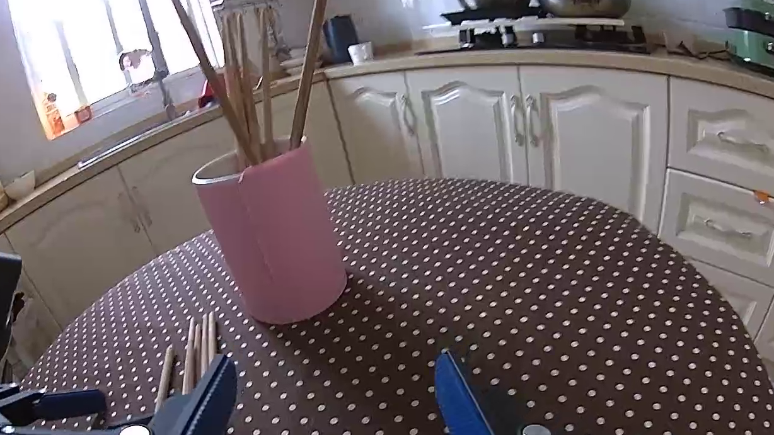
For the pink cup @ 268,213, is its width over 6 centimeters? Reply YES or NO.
YES
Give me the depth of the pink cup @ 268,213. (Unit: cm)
24.6 centimeters
